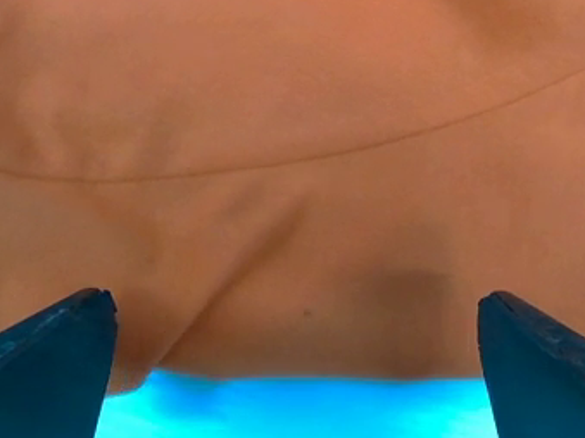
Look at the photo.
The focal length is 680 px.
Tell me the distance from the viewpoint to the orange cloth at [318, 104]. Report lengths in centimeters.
Approximately 16.2 centimeters.
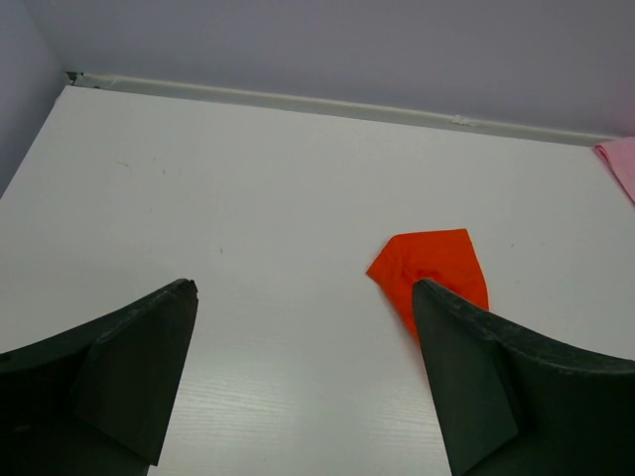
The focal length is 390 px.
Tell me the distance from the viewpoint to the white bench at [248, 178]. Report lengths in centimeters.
Approximately 51.2 centimeters.
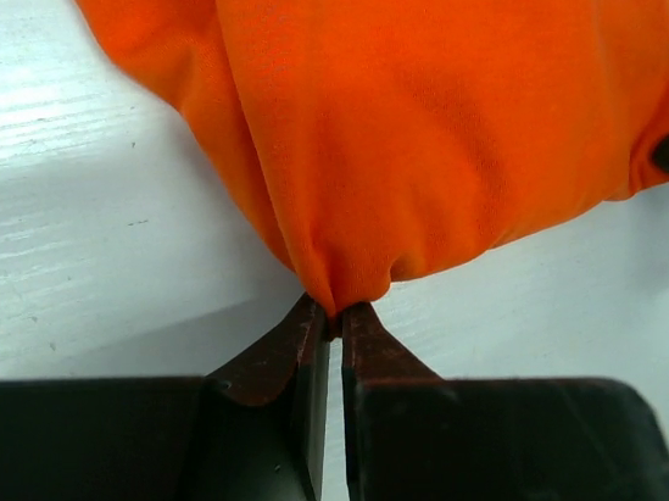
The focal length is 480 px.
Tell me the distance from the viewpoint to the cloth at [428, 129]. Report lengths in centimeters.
Approximately 13.2 centimeters.
